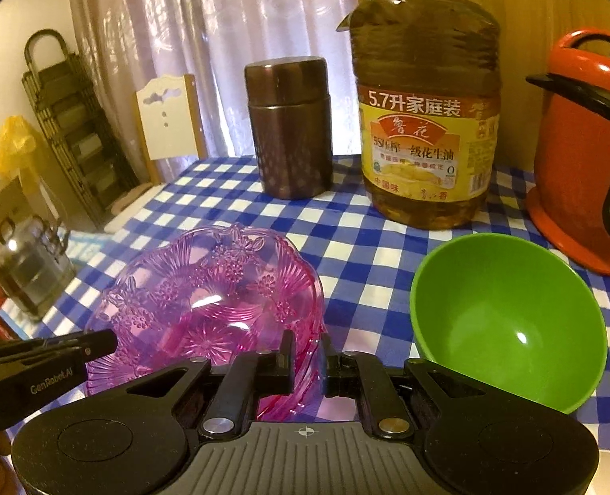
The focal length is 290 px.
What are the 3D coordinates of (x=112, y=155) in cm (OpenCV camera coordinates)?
(-139.7, -69.4, 177.9)

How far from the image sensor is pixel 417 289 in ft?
0.57

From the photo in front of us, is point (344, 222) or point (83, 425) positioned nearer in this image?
point (83, 425)

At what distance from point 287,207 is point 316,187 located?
5.1 centimetres

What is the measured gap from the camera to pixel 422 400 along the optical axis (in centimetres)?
6.7

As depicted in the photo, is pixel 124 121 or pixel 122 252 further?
pixel 124 121

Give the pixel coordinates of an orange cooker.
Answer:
(586, 151)

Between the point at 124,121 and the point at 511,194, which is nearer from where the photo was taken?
the point at 511,194

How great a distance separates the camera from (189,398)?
66 millimetres

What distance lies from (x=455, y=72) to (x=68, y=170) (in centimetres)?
206.7

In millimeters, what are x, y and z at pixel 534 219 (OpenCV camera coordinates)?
(305, -44, 311)

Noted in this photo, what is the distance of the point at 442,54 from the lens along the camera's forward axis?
0.21 m

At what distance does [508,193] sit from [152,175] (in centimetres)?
153.5

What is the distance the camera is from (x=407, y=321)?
243 mm

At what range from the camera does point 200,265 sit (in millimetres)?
225

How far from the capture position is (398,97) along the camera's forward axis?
9.80 inches

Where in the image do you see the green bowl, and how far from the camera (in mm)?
[506,319], 205 mm

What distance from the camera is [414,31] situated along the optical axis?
20.4cm

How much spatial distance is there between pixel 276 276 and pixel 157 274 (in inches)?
3.88
